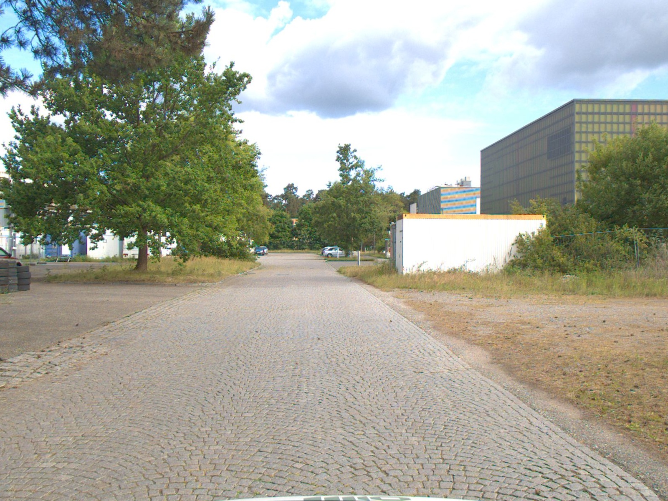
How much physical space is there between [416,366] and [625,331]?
17.8 ft

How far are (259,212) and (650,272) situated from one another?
35336 millimetres

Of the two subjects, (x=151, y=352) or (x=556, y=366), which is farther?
(x=151, y=352)

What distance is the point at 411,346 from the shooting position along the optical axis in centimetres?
1036

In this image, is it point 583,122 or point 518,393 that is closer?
point 518,393

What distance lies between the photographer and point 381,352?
982 centimetres

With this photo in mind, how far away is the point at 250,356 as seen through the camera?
31.1 ft

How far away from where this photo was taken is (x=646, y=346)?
413 inches

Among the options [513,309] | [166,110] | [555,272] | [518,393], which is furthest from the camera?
[166,110]

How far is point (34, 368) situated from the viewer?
27.0 feet

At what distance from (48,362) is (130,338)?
2.94m

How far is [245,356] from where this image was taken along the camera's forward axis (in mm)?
9509

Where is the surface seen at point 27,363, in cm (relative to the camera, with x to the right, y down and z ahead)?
(-395, 138, 861)

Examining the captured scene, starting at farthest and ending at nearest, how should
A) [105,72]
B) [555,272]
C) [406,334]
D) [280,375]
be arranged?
[555,272]
[406,334]
[105,72]
[280,375]

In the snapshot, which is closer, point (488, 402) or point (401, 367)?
point (488, 402)

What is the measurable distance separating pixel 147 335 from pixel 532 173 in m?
43.8

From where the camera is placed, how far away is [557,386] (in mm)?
7533

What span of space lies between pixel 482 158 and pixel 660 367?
58362 mm

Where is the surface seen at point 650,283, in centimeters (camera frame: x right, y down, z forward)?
(988, 98, 2125)

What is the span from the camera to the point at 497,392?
7185mm

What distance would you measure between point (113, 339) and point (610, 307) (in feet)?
38.2

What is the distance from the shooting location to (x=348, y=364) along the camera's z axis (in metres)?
8.87

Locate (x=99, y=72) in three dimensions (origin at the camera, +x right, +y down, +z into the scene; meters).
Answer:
(-3.39, -2.46, 9.68)
